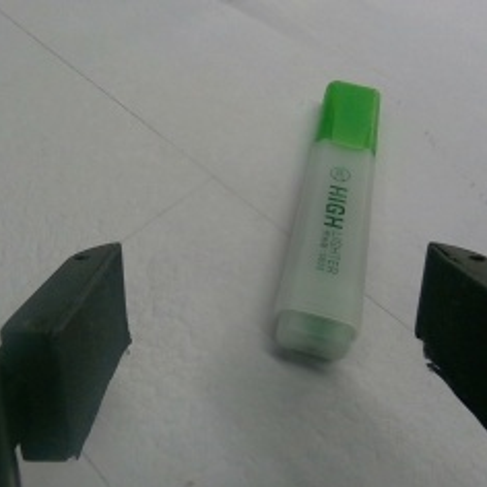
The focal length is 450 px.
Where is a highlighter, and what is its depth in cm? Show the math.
Location: (331, 238)
Endpoints: (294, 216), (368, 227)
Size in the image = sqrt((368 - 294)**2 + (227 - 216)**2) = 75 px
Actual size ~ 2.4 cm
Distance = focal length * actual size / size in the image = 450 * 2.4 / 75 = 14.4 cm
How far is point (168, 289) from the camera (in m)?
0.145
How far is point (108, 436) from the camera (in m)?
0.119
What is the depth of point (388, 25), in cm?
24.4
